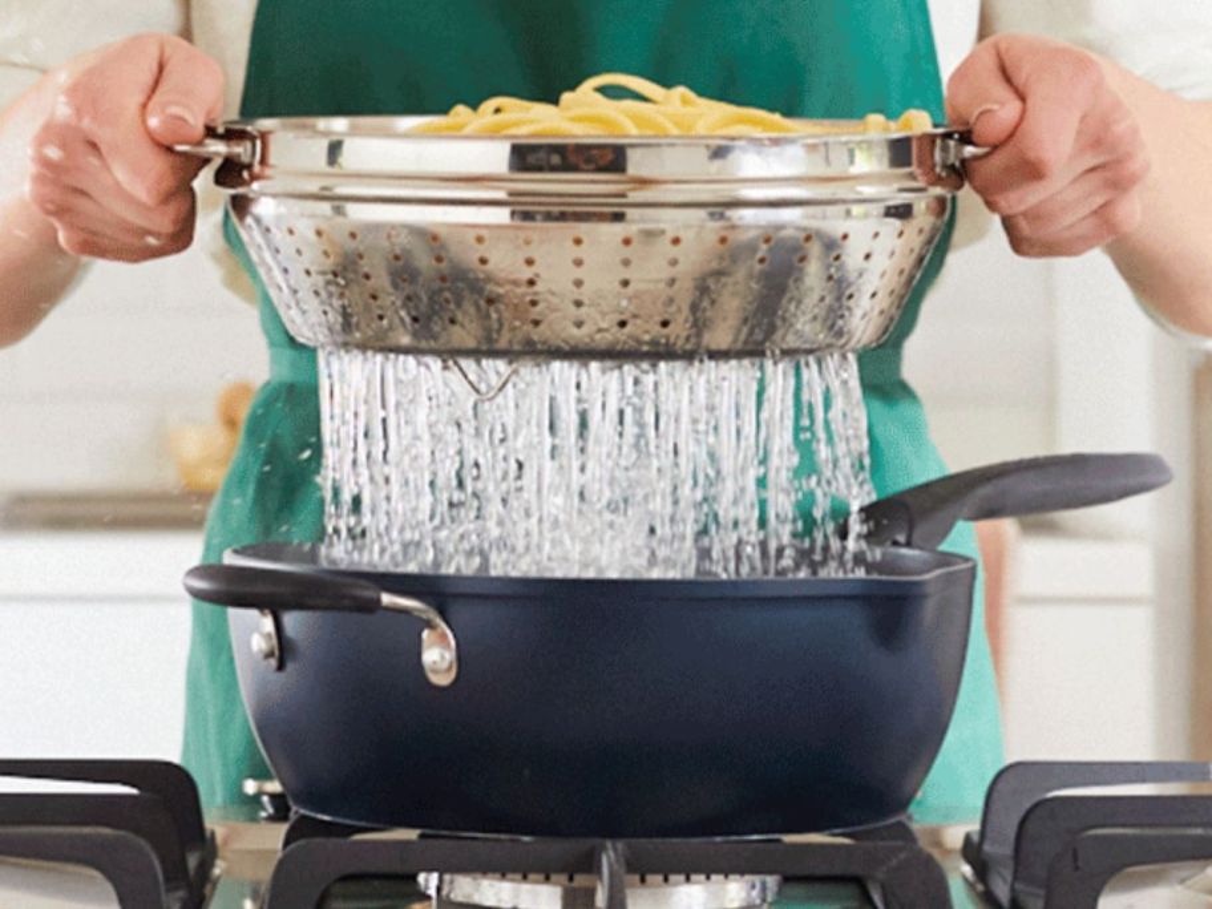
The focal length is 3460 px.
Is the stainless steel colander at (584, 234) nearer to the camera than the black handle grip at (1009, 495), or the other way round? Reply in plain English.
Of the black handle grip at (1009, 495) and the stainless steel colander at (584, 234), the lower depth value goes to the stainless steel colander.

How long is it, the cooked spaghetti at (643, 113)? Give it in metres. Reply in plain English.
The real-world length of the cooked spaghetti at (643, 113) comes to approximately 0.19 m.

Find the real distance, not the image one, between the cooked spaghetti at (643, 113) and the black handle grip at (1009, 495). Give it in metres. Reply in plain English.
The Euclidean distance from the cooked spaghetti at (643, 113) to the black handle grip at (1009, 495) measures 0.25 m.

Work out how long the pan rim at (621, 589) is. Give it in metres. Reply in plain English.
Based on the photo, the length of the pan rim at (621, 589) is estimated at 0.27 m.

